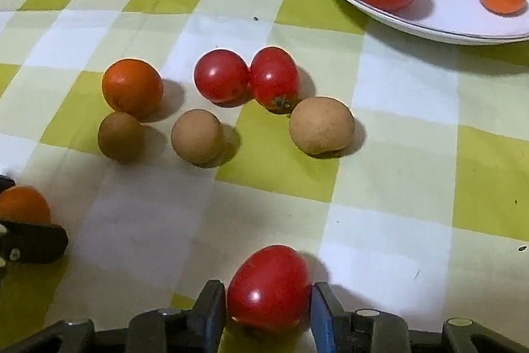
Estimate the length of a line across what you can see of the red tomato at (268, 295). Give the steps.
Actual size ≈ 2.9 cm
Edge pixels: (260, 328), (281, 245)
Apparent size = √((281 - 260)² + (328 - 245)²) = 86 px
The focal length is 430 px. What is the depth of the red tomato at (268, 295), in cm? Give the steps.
Distance from the camera = focal length · actual size / apparent size = 430 · 2.9 / 86 = 14.5 cm
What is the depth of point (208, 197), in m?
0.197
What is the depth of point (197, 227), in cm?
19.0
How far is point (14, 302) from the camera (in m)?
0.178
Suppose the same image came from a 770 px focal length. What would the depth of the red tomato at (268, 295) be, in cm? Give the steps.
Distance from the camera = focal length · actual size / apparent size = 770 · 2.9 / 86 = 26.0 cm
